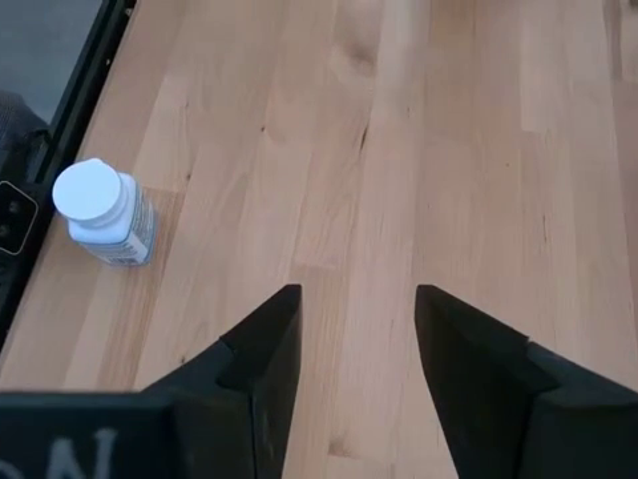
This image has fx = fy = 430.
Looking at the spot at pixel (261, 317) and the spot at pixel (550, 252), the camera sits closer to the spot at pixel (261, 317).
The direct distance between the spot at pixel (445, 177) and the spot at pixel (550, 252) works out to 4 inches.
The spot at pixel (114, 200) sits 10 inches from the camera.
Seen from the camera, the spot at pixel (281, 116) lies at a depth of 15 inches.
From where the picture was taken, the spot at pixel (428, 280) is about 14 inches away.
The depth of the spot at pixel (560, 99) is 17 inches.
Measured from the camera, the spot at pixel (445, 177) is 15 inches away.
